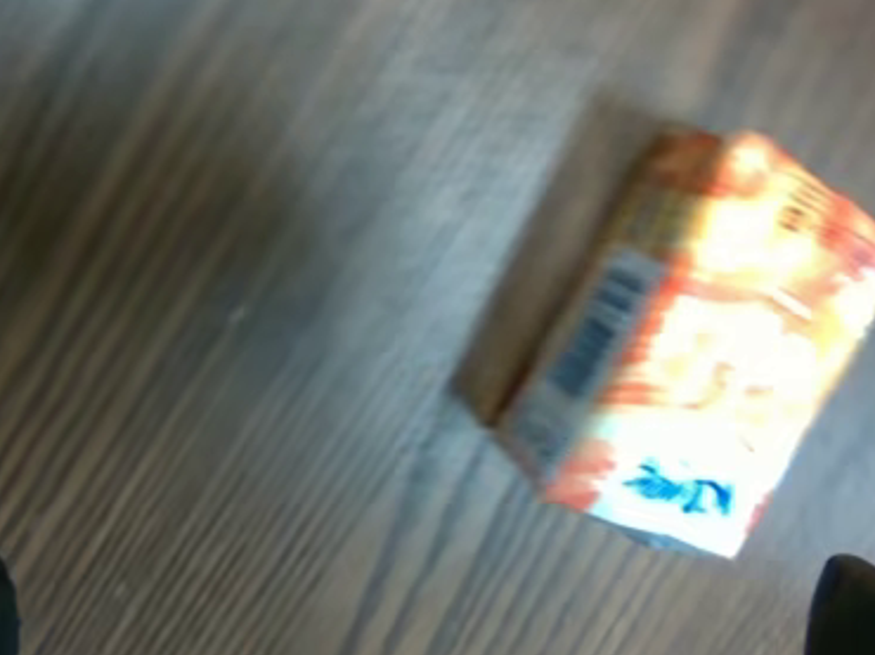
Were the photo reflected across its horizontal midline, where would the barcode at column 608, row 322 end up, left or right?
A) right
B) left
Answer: A) right
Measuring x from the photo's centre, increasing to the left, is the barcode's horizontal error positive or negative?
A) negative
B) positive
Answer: A) negative
